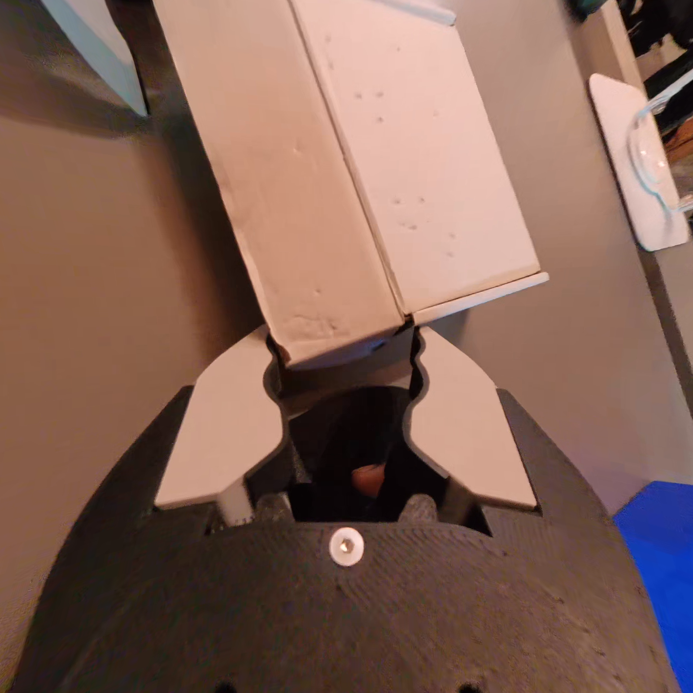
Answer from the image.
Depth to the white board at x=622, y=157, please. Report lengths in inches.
It's 13.8 inches away.
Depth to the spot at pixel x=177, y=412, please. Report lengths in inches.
It's 3.2 inches away.
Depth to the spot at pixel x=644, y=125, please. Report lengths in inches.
It's 15.3 inches away.
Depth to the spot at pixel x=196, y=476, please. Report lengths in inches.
It's 2.5 inches away.
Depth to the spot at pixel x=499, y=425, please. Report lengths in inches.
It's 3.1 inches away.
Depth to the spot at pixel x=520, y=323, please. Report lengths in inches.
It's 9.1 inches away.
